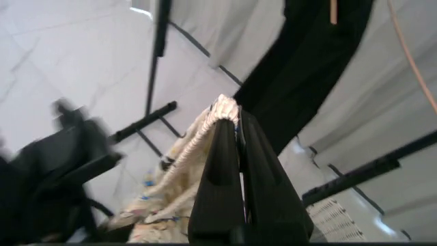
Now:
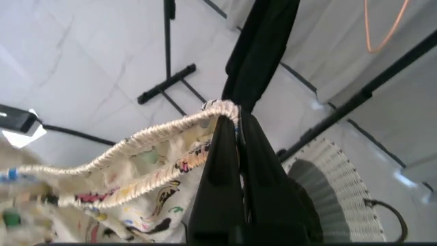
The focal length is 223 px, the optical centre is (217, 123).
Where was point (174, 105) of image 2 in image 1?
[151, 146]
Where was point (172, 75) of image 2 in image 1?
[151, 112]
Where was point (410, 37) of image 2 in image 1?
[389, 92]
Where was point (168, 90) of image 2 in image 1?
[146, 129]
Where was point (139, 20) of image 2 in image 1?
[116, 50]
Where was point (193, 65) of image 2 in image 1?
[174, 102]
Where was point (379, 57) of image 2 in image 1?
[361, 107]
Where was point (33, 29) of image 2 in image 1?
out of view
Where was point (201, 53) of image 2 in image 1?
[183, 90]
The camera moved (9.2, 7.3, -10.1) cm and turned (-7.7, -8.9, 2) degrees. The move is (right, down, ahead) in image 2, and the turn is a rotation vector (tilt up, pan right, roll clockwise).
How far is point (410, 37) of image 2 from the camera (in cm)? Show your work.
Match in image 1: (389, 92)
Lens distortion: small
Corrected for the turn = (389, 92) rotated by (7.7, 8.9, -2) degrees = (458, 45)
Disparity in x = 458 - 410 = 48 px
Pixels from centre = 458 - 217 = 241 px
Depth = (focal length * move right - pixels from centre * move ahead) / disparity = (223 * 9.2 - 241 * (-10.1)) / 48 = (2051.6 - (-2434.1)) / 48 = 4485.7 / 48 = 93.5 cm
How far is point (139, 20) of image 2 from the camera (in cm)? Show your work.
Match in image 1: (116, 50)
Lens distortion: small
Corrected for the turn = (116, 50) rotated by (7.7, 8.9, -2) degrees = (148, 24)
Disparity in x = 148 - 139 = 9 px, too small to triangulate
Depth by eye ~ 145.6 cm
